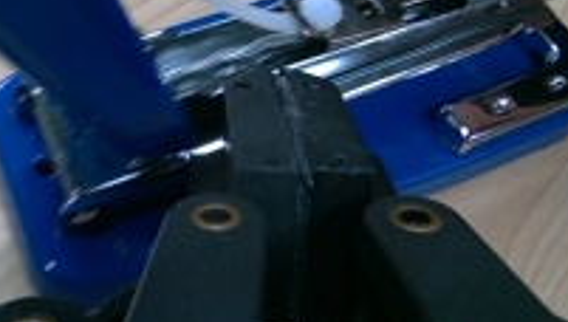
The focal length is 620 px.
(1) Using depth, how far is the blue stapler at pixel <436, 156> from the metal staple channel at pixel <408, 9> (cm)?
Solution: 3.1 cm
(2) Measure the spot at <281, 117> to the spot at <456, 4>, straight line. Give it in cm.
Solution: 6.9 cm
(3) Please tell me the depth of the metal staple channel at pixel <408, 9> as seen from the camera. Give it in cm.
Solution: 12.7 cm
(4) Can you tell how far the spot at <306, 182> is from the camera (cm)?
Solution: 6.3 cm
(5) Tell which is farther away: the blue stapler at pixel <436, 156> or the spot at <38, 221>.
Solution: The blue stapler at pixel <436, 156>
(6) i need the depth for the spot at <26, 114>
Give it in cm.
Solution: 10.8 cm
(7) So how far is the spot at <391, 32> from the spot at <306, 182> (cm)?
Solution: 6.9 cm
